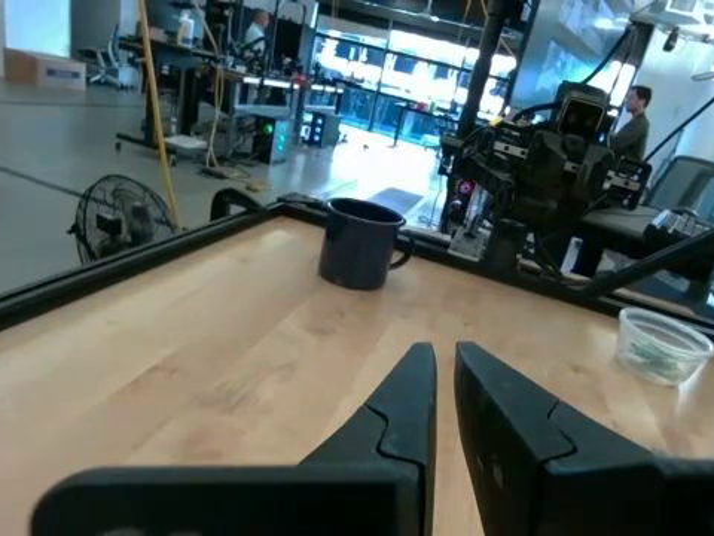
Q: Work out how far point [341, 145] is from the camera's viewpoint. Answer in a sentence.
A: The depth is 17.0 ft.
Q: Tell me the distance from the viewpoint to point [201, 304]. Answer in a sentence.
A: Its depth is about 1.6 ft.
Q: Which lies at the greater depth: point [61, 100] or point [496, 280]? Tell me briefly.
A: Farther: point [61, 100]
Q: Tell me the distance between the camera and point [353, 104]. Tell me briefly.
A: Close to 16.3 ft.
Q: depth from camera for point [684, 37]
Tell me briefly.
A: About 13.3 ft from the camera.
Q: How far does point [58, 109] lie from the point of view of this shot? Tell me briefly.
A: Close to 18.1 ft.
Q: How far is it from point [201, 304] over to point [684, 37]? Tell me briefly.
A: ~16.9 ft
